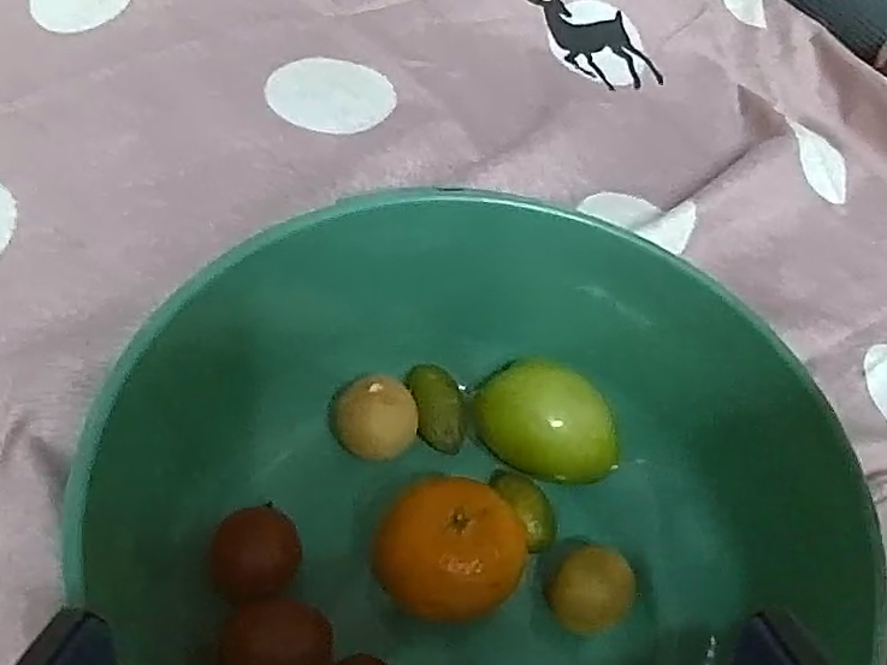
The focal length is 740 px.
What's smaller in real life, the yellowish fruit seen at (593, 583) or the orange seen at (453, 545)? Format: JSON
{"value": "yellowish fruit"}
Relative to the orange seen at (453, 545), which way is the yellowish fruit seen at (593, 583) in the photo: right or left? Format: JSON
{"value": "right"}
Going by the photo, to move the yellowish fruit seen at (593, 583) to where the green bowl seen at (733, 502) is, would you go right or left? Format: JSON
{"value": "right"}
